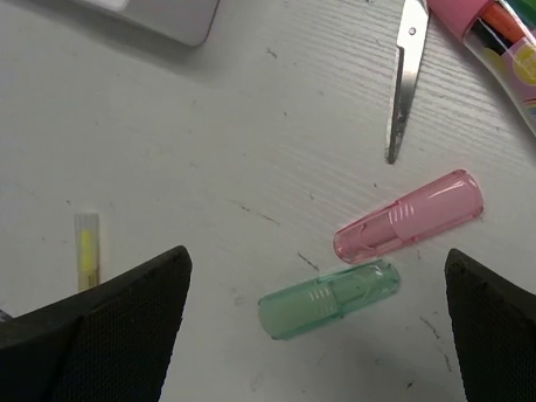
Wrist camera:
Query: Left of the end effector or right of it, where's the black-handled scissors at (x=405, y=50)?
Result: Looks like right.
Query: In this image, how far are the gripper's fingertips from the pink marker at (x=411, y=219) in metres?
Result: Estimated at 0.111 m.
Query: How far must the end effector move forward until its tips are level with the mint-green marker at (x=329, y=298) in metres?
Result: 0.043 m along the approach axis.
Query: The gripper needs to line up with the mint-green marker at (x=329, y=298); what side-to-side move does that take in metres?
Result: It comes to 0.003 m right.
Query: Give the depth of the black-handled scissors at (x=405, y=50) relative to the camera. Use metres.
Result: I'd estimate 0.251 m.
